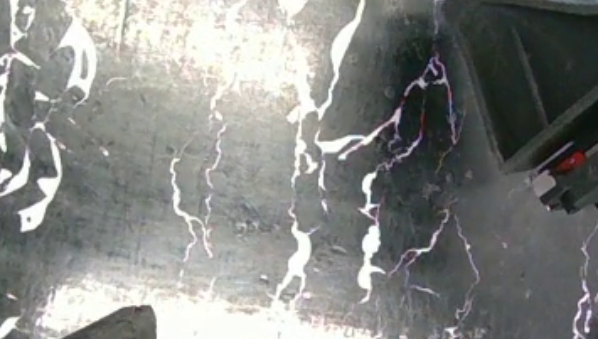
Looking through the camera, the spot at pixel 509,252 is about 35.1 centimetres away.
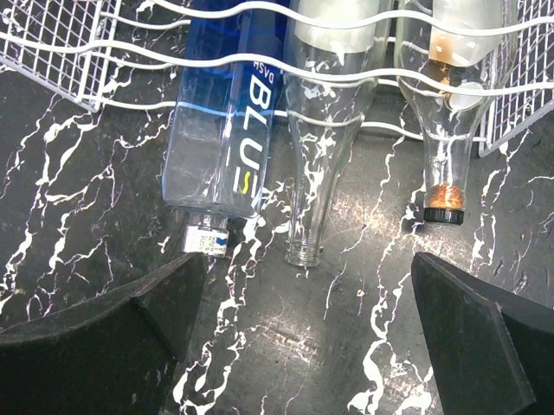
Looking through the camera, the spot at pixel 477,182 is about 31.8 centimetres away.
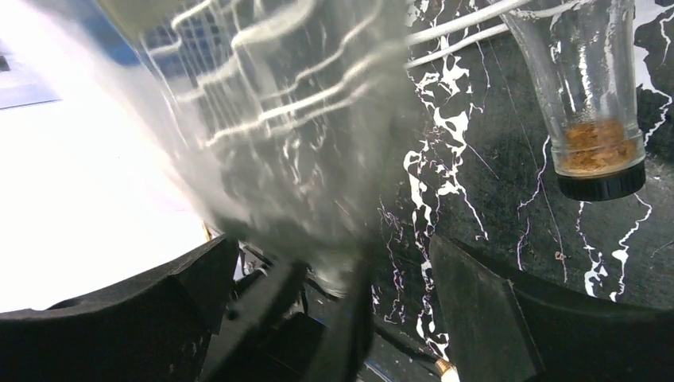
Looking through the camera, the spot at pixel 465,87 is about 22.7 centimetres away.
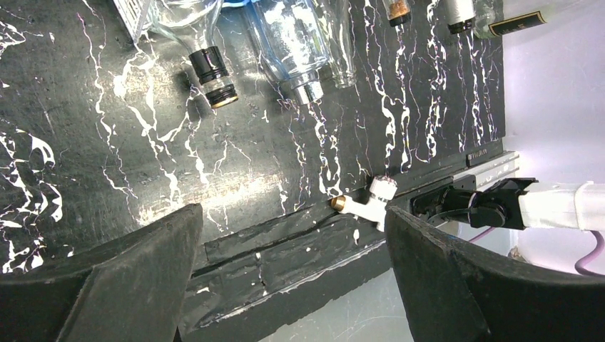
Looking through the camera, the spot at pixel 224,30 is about 35.0 centimetres away.
